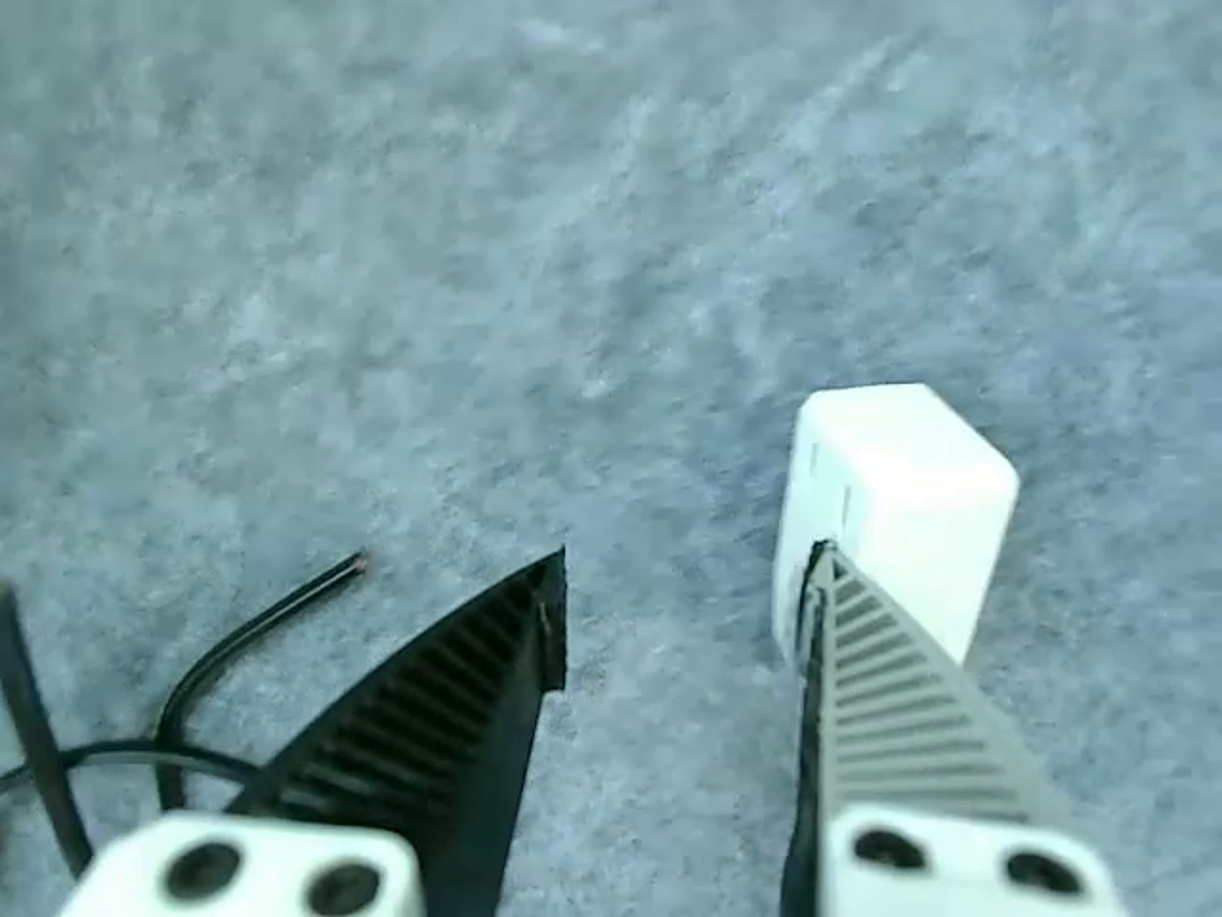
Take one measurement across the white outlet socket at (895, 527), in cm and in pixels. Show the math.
Physical size ≈ 3.4 cm
Opposite edges: (781, 510), (1001, 544)
Size in the image = √((1001 − 781)² + (544 − 510)²) = 223 px
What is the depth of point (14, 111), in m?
0.128
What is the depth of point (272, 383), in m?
0.143
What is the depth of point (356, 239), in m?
0.133
